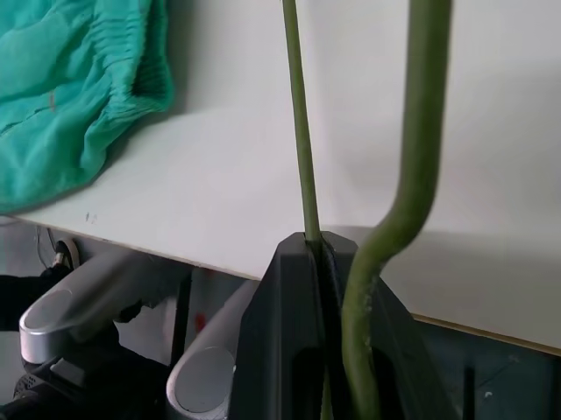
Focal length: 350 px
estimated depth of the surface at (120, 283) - 466mm
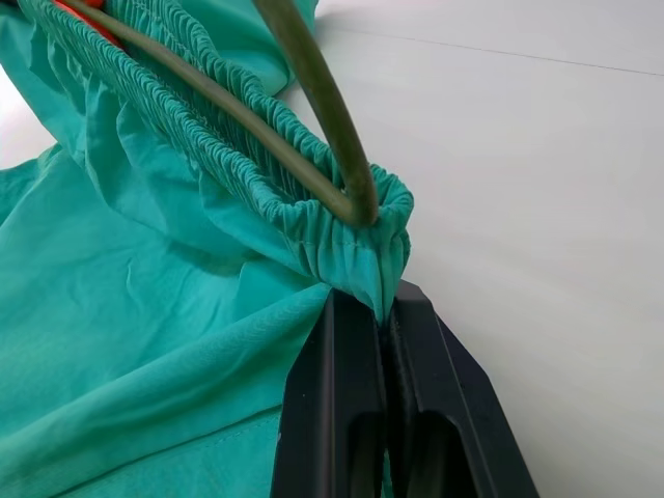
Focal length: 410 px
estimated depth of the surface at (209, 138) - 95mm
